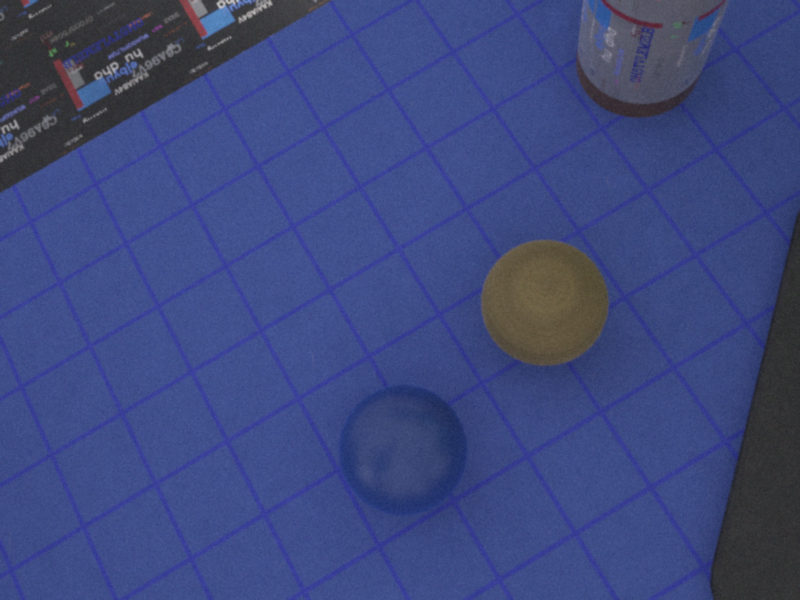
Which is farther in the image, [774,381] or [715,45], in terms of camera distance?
[715,45]

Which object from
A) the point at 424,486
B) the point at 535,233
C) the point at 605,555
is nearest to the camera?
the point at 424,486

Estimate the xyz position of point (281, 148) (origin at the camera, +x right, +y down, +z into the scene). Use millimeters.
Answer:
(-63, -80, 473)

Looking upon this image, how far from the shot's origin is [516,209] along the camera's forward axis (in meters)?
0.448

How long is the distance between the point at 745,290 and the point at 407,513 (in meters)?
0.191

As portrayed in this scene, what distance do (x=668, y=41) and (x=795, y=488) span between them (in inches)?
7.90

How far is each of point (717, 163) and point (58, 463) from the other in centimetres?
35.7

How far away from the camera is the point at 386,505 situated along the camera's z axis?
0.377 metres

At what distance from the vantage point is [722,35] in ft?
1.508

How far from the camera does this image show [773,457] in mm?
392

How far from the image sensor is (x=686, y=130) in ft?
1.471

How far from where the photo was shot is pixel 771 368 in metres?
0.402

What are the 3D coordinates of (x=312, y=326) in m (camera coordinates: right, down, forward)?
(-0.043, 0.013, 0.445)

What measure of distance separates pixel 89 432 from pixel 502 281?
21.9 centimetres

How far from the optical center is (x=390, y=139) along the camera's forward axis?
467mm

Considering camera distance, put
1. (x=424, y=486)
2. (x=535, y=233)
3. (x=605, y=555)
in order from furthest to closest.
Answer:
(x=535, y=233), (x=605, y=555), (x=424, y=486)

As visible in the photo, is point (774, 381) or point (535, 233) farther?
point (535, 233)

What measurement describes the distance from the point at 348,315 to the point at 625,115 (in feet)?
0.566

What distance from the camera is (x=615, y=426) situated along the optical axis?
0.414 m

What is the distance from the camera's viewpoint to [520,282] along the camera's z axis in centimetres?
38.1

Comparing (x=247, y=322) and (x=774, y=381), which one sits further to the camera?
(x=247, y=322)

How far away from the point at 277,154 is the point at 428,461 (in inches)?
7.60

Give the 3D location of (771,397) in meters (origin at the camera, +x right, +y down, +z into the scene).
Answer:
(0.165, 0.043, 0.399)
